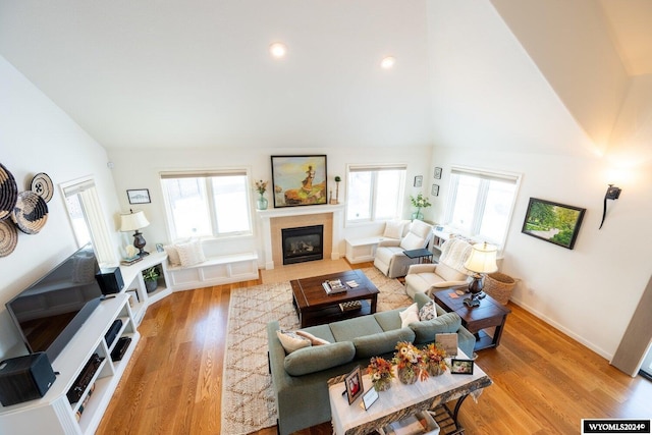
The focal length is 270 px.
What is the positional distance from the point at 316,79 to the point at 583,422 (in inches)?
190

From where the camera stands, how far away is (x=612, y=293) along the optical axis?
3398mm

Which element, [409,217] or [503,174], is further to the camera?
[409,217]

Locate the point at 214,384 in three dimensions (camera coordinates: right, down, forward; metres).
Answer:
(-1.31, 1.96, 3.13)

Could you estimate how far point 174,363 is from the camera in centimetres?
342

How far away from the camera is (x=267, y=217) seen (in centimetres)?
539

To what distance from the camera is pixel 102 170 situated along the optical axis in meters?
4.22

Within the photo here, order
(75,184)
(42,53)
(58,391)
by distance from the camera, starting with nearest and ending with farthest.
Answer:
(58,391) < (42,53) < (75,184)

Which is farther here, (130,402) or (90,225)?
(90,225)

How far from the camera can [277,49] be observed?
9.95 ft

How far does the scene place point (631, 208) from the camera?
317 centimetres

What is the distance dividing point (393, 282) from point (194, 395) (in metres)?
3.64

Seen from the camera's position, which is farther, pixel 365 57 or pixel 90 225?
pixel 90 225

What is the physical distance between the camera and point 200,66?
3131 millimetres

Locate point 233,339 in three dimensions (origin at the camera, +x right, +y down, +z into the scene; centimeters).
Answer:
(-131, 174, 381)

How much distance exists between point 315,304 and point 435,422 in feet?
6.25

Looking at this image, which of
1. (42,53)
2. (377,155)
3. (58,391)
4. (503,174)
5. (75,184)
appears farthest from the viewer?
(377,155)

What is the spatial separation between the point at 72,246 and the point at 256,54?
3.23 metres

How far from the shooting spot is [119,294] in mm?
3510

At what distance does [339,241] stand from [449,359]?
389 cm

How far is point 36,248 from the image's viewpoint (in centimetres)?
274

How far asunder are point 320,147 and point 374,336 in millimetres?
3839

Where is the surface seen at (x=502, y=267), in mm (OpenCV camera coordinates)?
(3163, 893, 4785)
